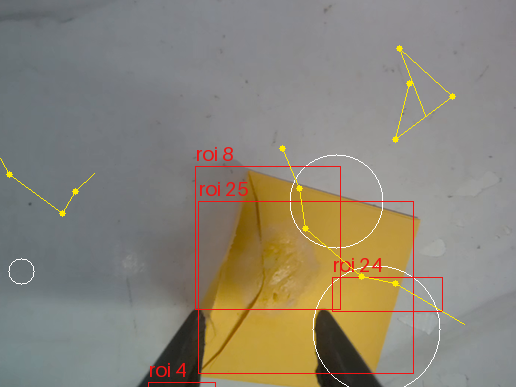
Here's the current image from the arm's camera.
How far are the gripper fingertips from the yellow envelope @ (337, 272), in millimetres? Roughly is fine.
~66 mm
